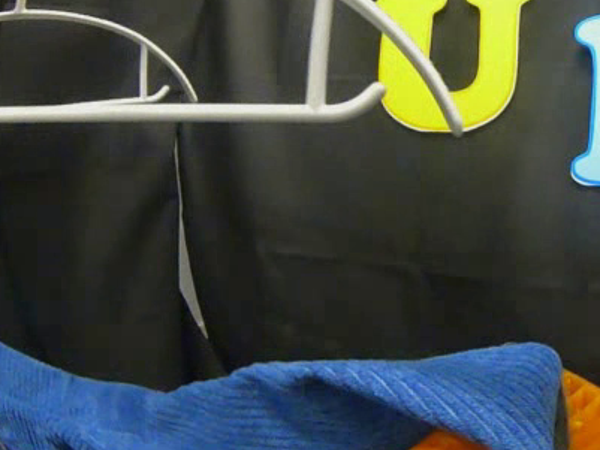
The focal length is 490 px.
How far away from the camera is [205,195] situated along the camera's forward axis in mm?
1230

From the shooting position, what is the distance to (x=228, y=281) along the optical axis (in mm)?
1234

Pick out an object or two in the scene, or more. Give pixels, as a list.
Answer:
- garment (241, 446)

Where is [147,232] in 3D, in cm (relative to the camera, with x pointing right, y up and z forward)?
(-41.5, -3.5, 122.5)

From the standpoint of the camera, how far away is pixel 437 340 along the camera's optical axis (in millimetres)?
865

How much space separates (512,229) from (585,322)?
0.221m

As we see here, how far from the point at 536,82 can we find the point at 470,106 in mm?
128

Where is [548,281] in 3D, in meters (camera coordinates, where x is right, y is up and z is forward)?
(0.396, -0.115, 0.705)

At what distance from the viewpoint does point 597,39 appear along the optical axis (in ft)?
1.919

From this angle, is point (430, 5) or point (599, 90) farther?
point (430, 5)

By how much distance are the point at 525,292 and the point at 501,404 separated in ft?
2.319

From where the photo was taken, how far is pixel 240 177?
1135 millimetres

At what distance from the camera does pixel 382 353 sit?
95.4cm

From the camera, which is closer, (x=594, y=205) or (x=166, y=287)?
(x=594, y=205)

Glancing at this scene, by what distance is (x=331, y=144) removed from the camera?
94.9 cm

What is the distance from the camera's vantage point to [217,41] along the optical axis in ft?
3.785

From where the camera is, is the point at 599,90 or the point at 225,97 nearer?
the point at 599,90

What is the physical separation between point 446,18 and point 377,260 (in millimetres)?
537
